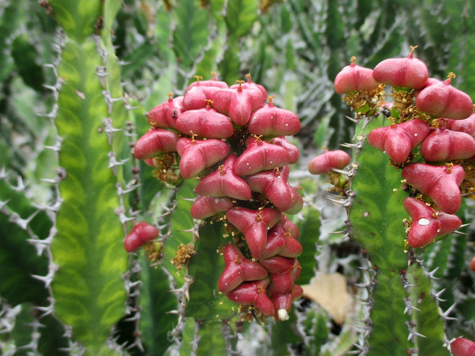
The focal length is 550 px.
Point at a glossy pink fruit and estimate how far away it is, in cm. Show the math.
Position in the image: (399, 138)
Edge pixels: (371, 145), (430, 130)
Size in the image = √((430 − 371)² + (145 − 130)²) = 61 px
Real size ≈ 1.7 cm
Depth = focal length × real size ÷ size in the image = 550 × 1.7 ÷ 61 = 15.3 cm
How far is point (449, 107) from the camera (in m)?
0.16
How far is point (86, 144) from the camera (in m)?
0.21
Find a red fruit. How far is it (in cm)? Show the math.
Position in the image: (437, 184)
Edge pixels: (406, 167), (461, 198)
Size in the image = √((461 − 406)² + (198 − 167)²) = 63 px
Real size ≈ 1.8 cm
Depth = focal length × real size ÷ size in the image = 550 × 1.8 ÷ 63 = 15.7 cm
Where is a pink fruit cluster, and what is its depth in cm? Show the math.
Position in the image: (238, 182)
Edge pixels: (199, 77), (286, 315)
Size in the image = √((286 − 199)² + (315 − 77)²) = 253 px
Real size ≈ 7.6 cm
Depth = focal length × real size ÷ size in the image = 550 × 7.6 ÷ 253 = 16.5 cm
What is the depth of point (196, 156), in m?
0.16
